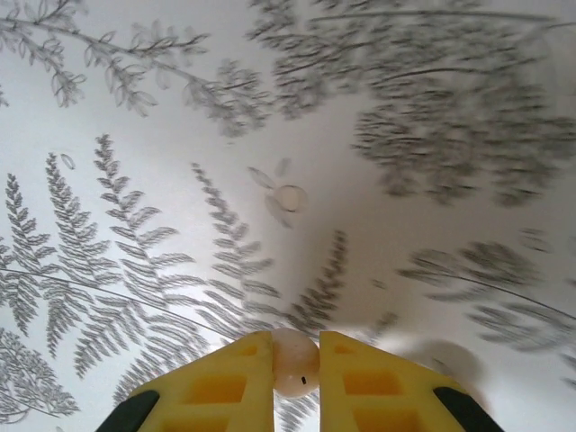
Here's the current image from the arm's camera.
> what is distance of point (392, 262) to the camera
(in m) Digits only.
0.095
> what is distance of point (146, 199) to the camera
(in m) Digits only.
0.103
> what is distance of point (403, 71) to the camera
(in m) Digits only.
0.080
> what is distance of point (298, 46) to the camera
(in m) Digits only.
0.083
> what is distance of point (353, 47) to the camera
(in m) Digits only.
0.081
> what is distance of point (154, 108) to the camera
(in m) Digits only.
0.094
